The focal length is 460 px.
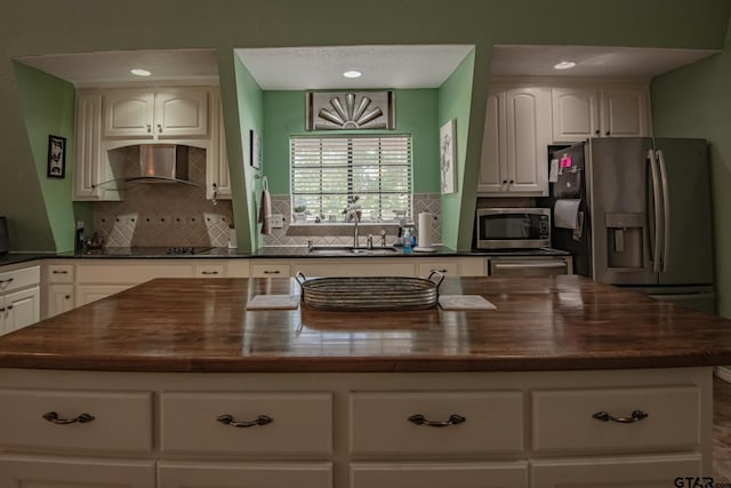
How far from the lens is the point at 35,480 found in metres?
1.13

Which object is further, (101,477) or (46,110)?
(46,110)

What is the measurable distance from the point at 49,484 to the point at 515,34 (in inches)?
136

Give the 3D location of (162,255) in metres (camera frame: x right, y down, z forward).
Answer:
(-1.61, 0.09, 3.64)

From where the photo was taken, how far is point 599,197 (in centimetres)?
341

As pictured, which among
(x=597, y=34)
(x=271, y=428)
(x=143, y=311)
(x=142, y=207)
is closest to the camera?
(x=271, y=428)

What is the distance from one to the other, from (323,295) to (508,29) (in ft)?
8.54

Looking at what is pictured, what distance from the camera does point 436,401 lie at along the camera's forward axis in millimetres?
1084

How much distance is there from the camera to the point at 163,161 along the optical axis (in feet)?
13.3

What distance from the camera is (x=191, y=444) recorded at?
42.9 inches

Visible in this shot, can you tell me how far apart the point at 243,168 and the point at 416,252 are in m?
1.54

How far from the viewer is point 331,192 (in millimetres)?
4441

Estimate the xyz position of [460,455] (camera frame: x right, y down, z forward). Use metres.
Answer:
(0.23, 0.50, 1.09)

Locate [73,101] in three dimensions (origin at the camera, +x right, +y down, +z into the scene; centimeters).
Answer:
(-260, -127, 407)

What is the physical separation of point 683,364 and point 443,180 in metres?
3.23

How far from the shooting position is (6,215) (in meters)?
3.75

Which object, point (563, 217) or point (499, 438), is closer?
point (499, 438)

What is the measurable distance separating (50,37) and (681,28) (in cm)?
453

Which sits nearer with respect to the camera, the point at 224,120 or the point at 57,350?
the point at 57,350

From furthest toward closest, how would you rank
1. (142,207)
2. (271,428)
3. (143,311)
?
(142,207), (143,311), (271,428)

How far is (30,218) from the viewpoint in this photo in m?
3.80

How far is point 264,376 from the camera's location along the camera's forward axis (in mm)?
1094

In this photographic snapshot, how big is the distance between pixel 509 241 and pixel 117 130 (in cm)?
359
